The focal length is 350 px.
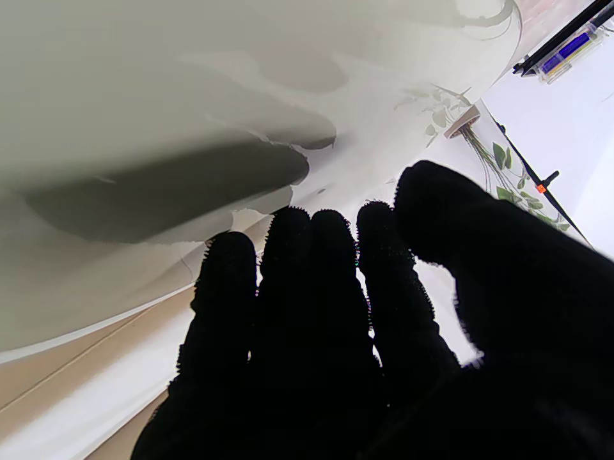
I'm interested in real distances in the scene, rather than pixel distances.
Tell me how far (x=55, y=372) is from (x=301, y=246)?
1.244 feet

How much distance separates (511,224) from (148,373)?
0.422m

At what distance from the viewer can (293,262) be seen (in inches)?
4.02

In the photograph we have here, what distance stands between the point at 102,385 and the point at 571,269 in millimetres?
433

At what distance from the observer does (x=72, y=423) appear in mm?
347

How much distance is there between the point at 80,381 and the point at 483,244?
42.5 cm

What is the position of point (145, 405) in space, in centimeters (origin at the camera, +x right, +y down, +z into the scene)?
(-17.1, 18.7, 38.1)

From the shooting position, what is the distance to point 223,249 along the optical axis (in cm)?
10.4

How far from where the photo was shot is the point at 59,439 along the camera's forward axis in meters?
0.338

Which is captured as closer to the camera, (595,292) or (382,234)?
(595,292)

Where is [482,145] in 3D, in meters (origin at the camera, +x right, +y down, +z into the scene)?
(0.569, -0.274, 1.095)

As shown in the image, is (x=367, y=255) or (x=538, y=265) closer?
(x=538, y=265)

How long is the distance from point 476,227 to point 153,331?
0.418 m

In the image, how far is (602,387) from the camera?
1.75 inches

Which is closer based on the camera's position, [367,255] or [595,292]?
[595,292]

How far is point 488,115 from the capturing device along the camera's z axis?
3.925 ft

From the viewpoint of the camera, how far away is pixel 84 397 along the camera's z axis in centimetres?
35.9

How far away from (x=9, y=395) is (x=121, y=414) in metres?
0.097

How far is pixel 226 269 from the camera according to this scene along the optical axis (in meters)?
0.100

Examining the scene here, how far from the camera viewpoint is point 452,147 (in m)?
1.008

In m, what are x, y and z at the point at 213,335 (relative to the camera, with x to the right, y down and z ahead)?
(-0.023, 0.027, 0.090)
